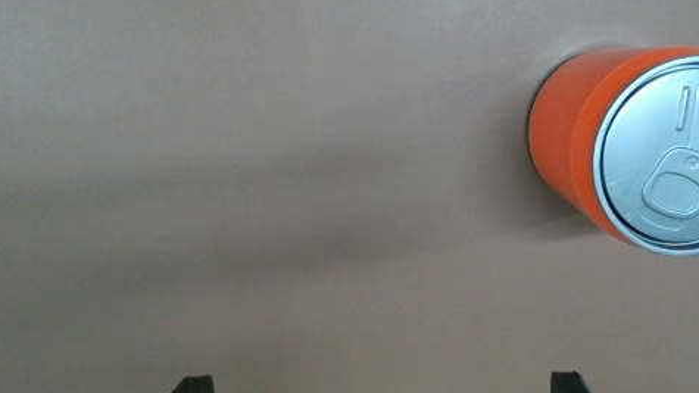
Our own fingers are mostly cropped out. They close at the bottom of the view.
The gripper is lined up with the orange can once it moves 210 millimetres to the right and 51 millimetres up.
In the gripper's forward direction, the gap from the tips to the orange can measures 301 millimetres.
